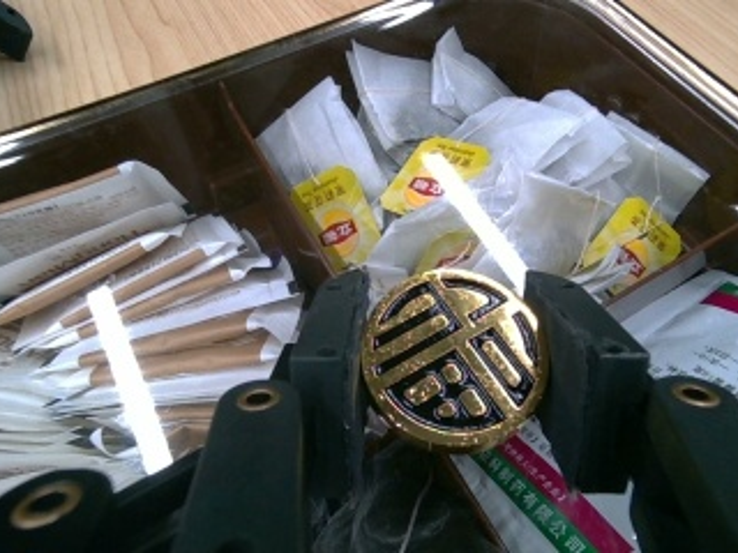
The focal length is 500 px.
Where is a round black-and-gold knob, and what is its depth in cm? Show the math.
Position in the image: (453, 358)
Endpoints: (365, 329), (542, 388)
Size in pixels = sqrt((542 - 365)^2 + (388 - 329)^2) = 187 px
Physical size ≈ 3.3 cm
Distance from the camera = focal length * physical size / size in pixels = 500 * 3.3 / 187 = 8.8 cm
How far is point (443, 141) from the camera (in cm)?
16.7
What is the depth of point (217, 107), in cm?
16.7
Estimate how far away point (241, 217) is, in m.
0.184
